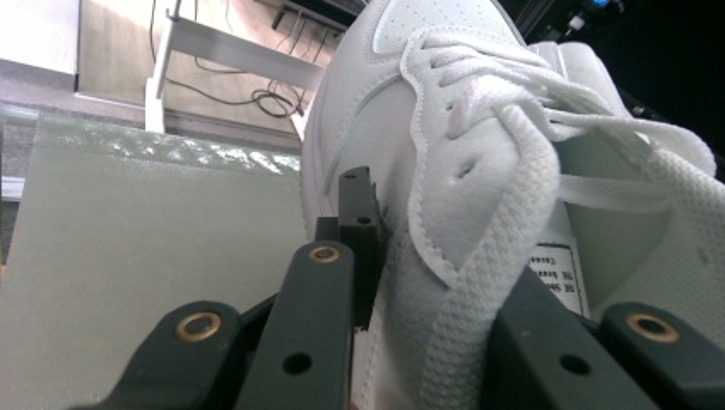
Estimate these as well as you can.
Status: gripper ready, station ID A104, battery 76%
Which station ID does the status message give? Station A104
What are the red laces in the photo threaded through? The laces are white, not red, and they're threaded through a shoe.
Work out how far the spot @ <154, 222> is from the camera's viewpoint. 218 mm
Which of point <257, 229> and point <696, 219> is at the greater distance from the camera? point <257, 229>
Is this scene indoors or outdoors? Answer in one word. Indoors
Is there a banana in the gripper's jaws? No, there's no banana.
